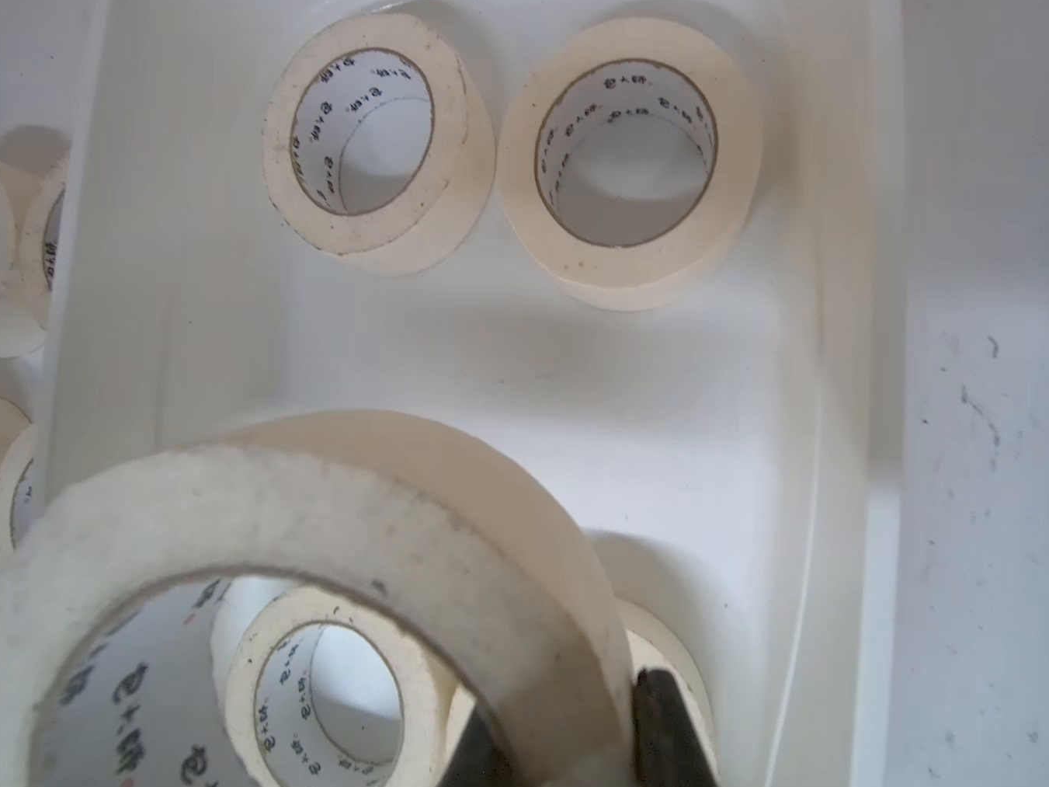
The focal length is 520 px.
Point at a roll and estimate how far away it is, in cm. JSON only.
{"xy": [380, 61], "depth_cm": 27.1}
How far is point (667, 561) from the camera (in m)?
0.25
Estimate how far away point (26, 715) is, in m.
0.08
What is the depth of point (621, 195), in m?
0.27
